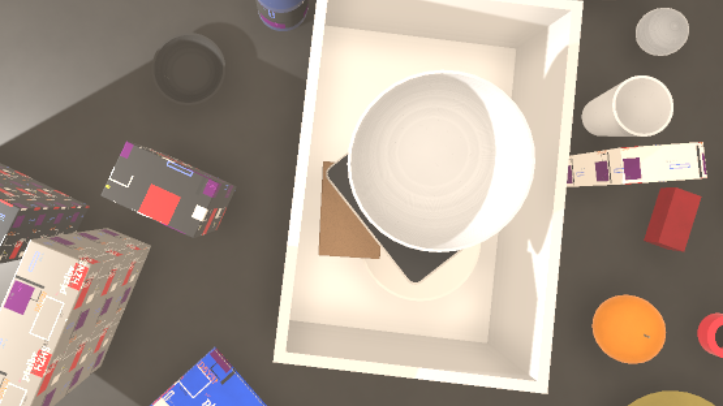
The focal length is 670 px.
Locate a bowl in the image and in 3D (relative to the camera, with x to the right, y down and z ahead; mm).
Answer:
(440, 160), at (81, -44, 692)

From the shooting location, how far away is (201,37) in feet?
2.519

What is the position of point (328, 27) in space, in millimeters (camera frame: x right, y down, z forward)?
(-40, -215, 803)

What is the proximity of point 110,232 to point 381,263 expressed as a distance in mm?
318

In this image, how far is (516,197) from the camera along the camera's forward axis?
2.149 feet

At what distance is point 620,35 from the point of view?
840 millimetres

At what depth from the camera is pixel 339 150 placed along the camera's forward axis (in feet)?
2.641

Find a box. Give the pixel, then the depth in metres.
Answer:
(168, 190), 0.618 metres

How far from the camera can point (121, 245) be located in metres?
0.707

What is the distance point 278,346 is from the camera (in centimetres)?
63.4

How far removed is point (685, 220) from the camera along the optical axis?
81.4cm

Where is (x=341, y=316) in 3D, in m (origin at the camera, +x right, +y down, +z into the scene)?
(-0.025, 0.135, 0.807)

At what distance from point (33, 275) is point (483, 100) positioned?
1.444 ft

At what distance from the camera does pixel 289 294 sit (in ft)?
2.081

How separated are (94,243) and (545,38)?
51.8 cm
